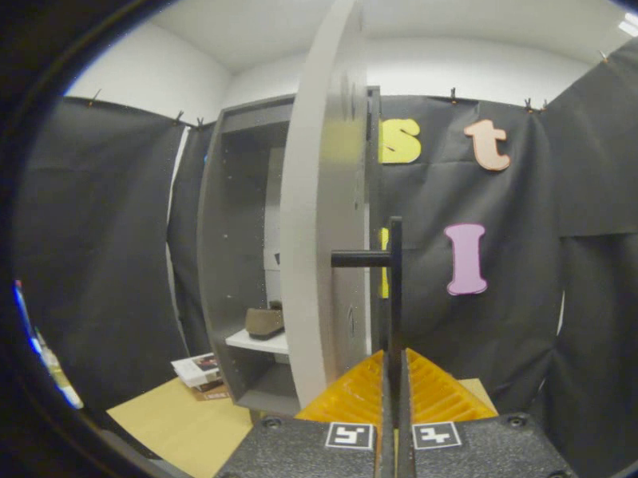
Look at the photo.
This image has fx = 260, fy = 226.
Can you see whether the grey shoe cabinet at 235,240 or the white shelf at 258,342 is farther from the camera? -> grey shoe cabinet
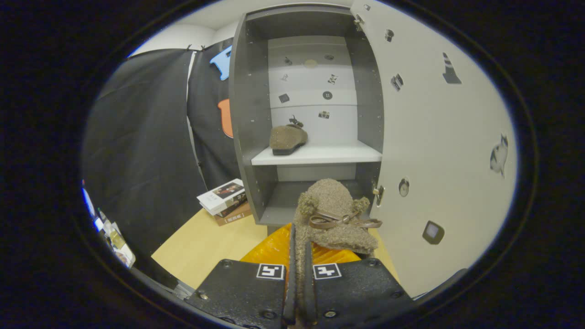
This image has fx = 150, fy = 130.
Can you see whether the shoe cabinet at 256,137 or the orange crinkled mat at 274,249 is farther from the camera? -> shoe cabinet
